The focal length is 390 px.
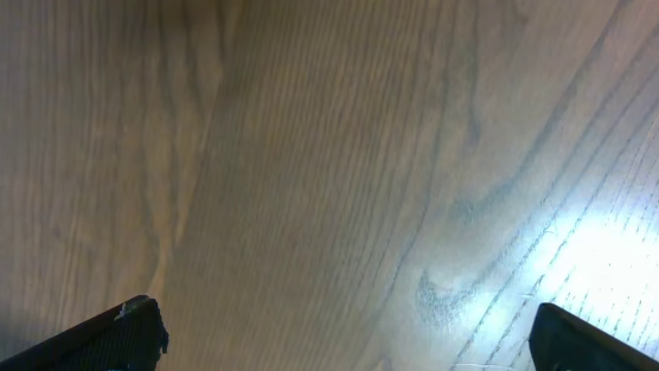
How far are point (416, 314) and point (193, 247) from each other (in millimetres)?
176

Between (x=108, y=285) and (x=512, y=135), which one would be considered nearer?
(x=512, y=135)

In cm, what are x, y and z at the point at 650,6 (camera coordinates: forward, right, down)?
(22.5, 19.3, -10.8)

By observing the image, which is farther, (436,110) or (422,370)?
(422,370)

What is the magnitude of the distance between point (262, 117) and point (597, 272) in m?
0.26

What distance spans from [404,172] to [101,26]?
0.23 metres

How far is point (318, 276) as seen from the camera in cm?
28.7

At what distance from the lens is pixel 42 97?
0.953 ft

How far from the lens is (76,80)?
0.932 feet

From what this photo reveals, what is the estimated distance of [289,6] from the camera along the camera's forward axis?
0.830 feet

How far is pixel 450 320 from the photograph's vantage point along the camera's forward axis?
0.28 meters

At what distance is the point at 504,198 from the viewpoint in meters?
0.26

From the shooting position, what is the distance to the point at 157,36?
269 mm

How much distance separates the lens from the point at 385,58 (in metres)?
0.25

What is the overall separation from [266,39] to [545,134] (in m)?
0.20

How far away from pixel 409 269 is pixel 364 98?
12.5cm

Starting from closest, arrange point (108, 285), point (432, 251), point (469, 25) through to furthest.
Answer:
point (469, 25) < point (432, 251) < point (108, 285)

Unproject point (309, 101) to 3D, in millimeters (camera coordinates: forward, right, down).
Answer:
(263, -13, -57)

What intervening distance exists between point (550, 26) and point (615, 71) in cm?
5.0

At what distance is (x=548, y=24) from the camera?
23.5 centimetres

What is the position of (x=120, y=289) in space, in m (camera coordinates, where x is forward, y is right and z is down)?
(0.313, -0.169, 0.085)

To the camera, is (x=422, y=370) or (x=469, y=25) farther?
(x=422, y=370)

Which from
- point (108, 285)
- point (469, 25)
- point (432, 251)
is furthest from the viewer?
point (108, 285)
